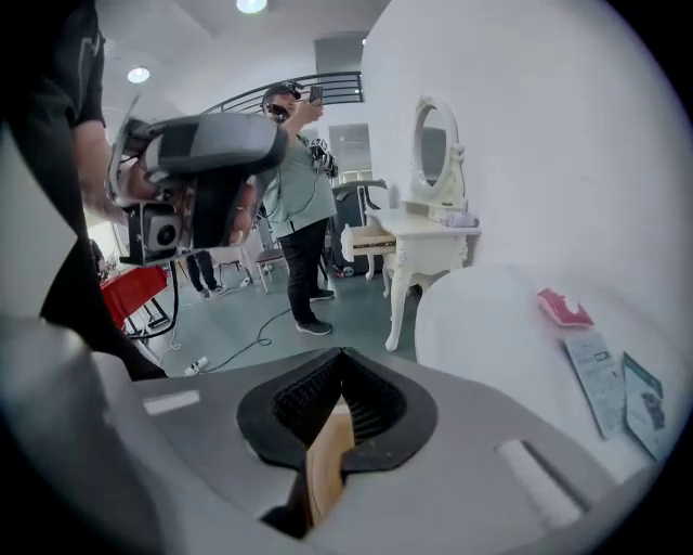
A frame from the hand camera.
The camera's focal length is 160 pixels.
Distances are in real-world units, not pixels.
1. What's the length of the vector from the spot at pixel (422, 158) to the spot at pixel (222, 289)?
Approx. 268.1 cm.
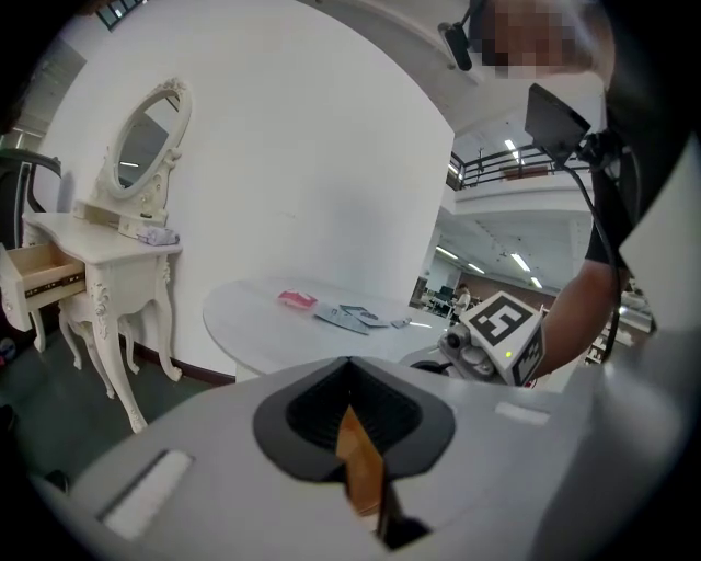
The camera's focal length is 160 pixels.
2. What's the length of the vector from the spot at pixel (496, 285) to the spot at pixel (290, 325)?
Approx. 766.5 cm.
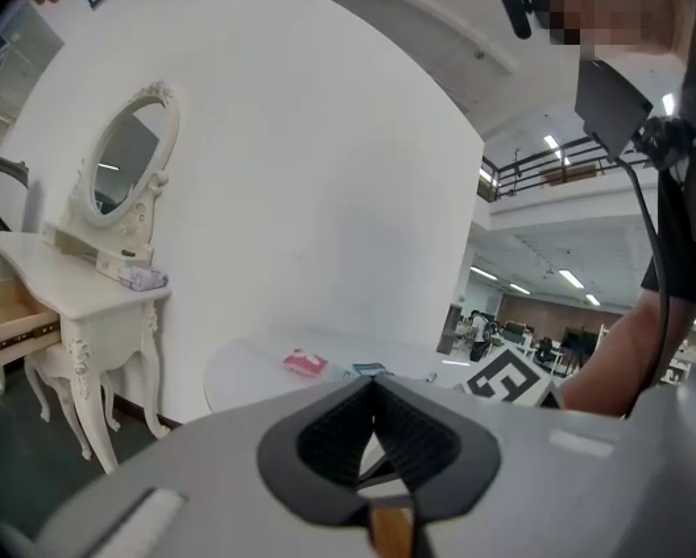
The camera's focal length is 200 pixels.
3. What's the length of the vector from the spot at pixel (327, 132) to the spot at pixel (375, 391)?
Approx. 94.8 cm.
